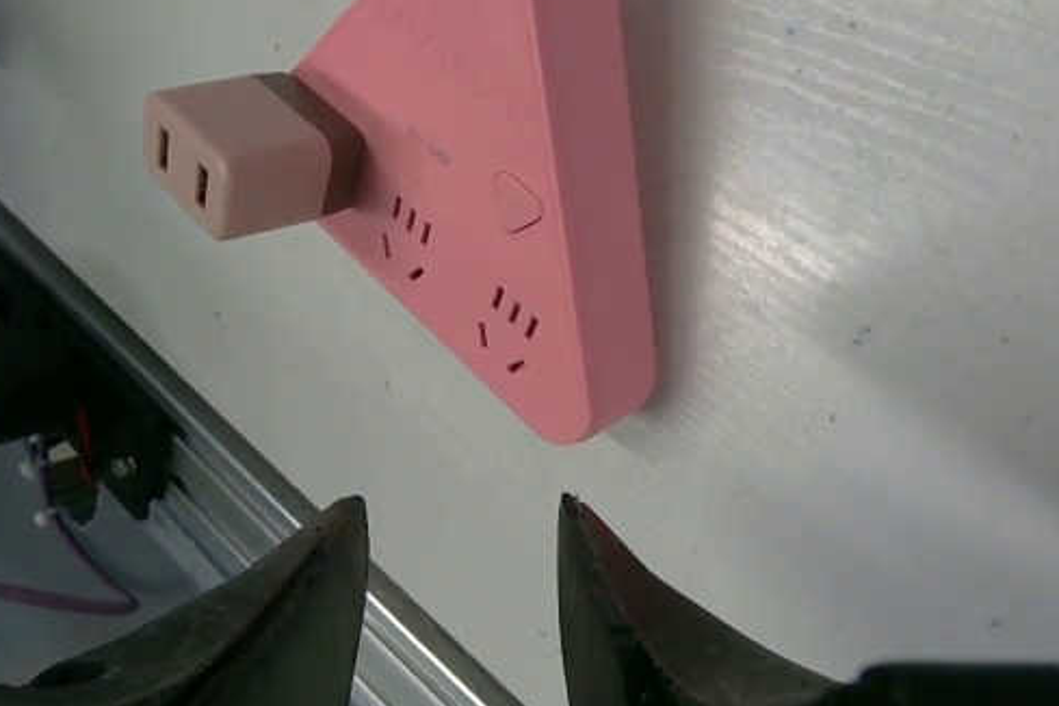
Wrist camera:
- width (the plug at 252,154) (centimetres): 5.8
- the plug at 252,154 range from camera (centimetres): 21.4
